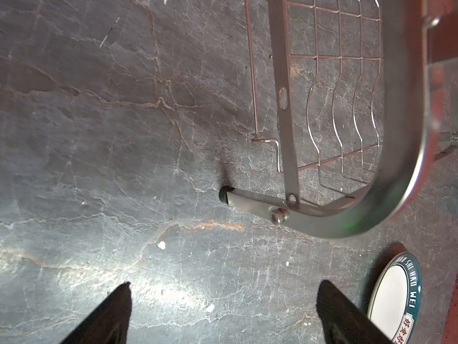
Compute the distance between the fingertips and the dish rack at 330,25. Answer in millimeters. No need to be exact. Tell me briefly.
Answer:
About 305 millimetres from the dish rack at 330,25.
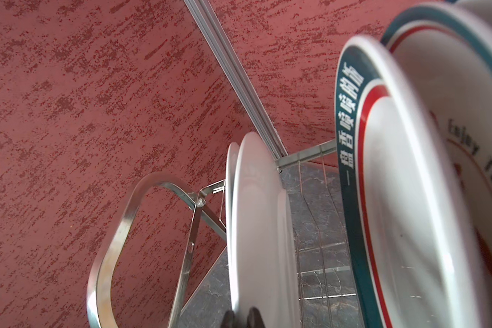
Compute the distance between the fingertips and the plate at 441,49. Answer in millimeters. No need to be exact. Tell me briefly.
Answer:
About 118 millimetres from the plate at 441,49.
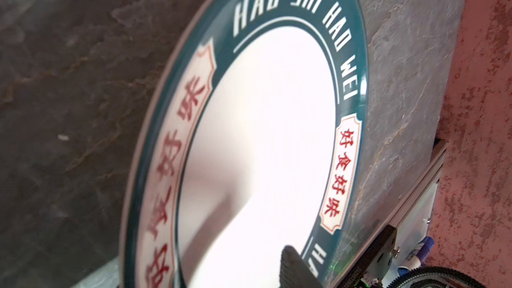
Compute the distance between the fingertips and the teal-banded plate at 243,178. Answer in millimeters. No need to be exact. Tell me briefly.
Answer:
About 39 millimetres from the teal-banded plate at 243,178.
